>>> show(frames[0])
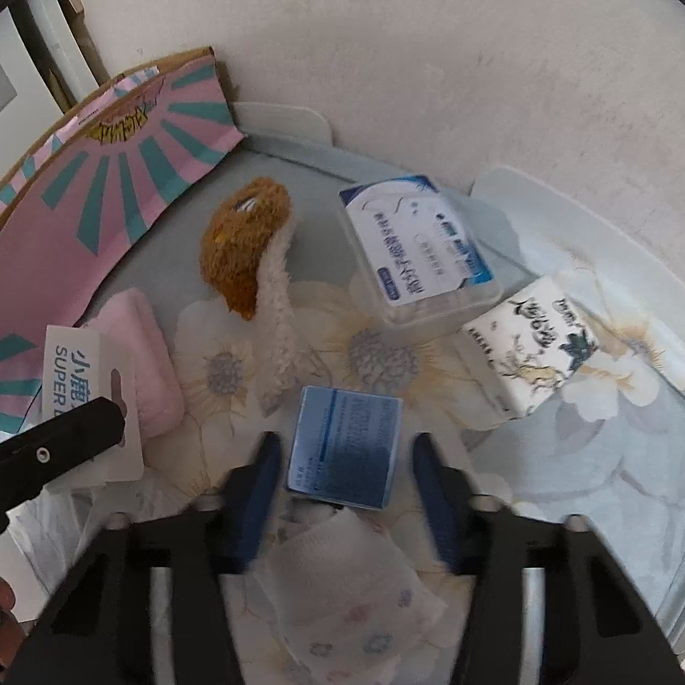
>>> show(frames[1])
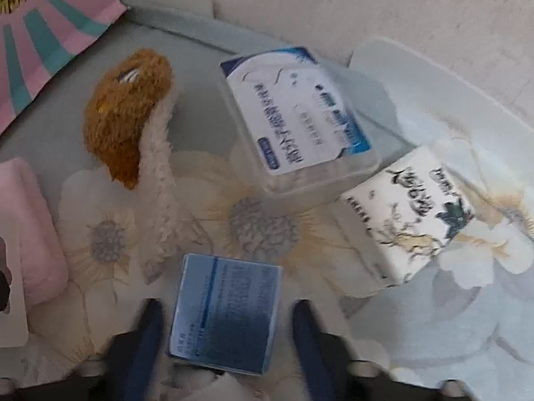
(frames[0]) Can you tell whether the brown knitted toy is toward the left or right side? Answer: left
